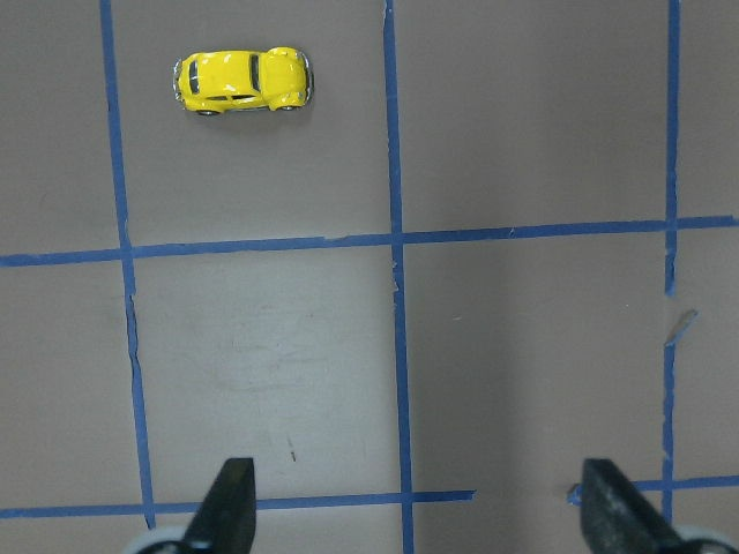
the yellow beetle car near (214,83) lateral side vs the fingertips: left
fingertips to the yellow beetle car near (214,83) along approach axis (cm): 28.4
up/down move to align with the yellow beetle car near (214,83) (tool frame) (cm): up: 18.1
